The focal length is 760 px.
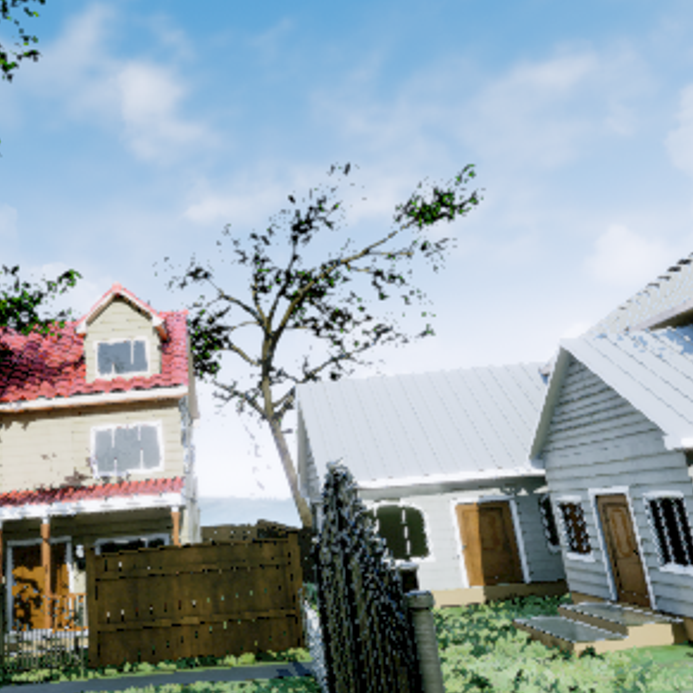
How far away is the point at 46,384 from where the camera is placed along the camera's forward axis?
20.5 meters

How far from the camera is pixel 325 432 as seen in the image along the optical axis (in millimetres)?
22925

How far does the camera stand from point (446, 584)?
21545 mm

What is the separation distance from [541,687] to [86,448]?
12.9 meters

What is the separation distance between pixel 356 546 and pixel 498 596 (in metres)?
14.8

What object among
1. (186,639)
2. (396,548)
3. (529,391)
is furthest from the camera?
(529,391)

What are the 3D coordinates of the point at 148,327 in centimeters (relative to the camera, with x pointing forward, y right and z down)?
(2130, -579, -54)

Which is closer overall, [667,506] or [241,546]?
[667,506]

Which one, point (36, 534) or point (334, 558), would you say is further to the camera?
point (36, 534)

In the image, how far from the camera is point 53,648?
17322mm

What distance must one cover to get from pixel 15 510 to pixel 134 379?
15.7 feet

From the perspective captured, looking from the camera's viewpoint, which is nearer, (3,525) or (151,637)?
(151,637)

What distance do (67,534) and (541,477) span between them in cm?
1293

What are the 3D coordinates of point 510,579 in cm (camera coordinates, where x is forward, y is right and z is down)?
(2187, 401, 606)

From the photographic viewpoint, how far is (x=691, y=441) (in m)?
14.1

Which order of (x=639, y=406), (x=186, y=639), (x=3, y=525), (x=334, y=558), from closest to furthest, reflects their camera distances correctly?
(x=334, y=558) < (x=639, y=406) < (x=186, y=639) < (x=3, y=525)

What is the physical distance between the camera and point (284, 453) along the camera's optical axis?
123 feet

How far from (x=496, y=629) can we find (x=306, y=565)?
46.4 feet

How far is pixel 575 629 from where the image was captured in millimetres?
16169

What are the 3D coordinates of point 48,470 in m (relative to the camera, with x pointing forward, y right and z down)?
(20.06, -8.24, 3.43)

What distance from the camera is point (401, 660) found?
6.39 meters

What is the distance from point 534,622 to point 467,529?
4831 millimetres

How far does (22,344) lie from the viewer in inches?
910
